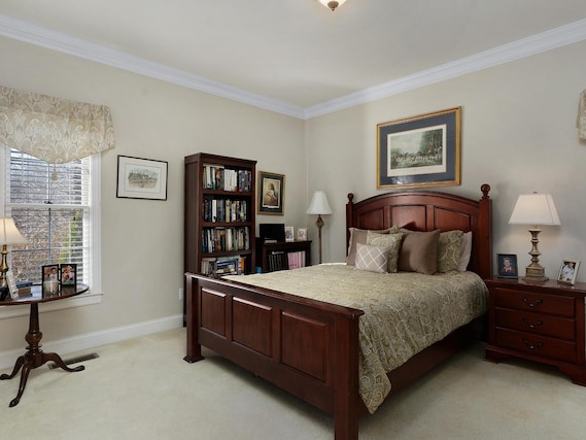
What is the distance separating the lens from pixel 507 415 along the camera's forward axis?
2.10 meters

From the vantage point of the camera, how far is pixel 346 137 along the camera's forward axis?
470 centimetres

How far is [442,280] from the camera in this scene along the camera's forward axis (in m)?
2.86

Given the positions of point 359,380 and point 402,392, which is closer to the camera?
point 359,380

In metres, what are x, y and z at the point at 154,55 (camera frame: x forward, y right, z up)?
(3.50, -1.37, 1.64)

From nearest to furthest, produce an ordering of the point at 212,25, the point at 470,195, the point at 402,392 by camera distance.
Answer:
the point at 402,392
the point at 212,25
the point at 470,195

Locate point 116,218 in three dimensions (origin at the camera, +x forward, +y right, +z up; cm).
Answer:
(350, -175, 1)

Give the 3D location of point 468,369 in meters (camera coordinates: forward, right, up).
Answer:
(2.77, 1.42, -1.21)

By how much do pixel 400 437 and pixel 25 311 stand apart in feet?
10.2

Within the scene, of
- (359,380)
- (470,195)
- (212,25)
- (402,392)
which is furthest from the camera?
(470,195)

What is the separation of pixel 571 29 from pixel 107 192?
4.43 metres

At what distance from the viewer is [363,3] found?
2603 mm

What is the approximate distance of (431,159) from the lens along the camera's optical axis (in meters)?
3.84

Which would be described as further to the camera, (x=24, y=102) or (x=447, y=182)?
(x=447, y=182)

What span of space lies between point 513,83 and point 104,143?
3.95m

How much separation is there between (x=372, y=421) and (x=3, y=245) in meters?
2.87

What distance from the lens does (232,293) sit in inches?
105

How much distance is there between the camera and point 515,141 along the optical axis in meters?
3.25

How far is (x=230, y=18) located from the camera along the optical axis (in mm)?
2824

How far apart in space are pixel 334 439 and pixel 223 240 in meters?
2.51

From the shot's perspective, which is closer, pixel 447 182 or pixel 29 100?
pixel 29 100

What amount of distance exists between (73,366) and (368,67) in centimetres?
396

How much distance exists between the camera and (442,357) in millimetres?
2663
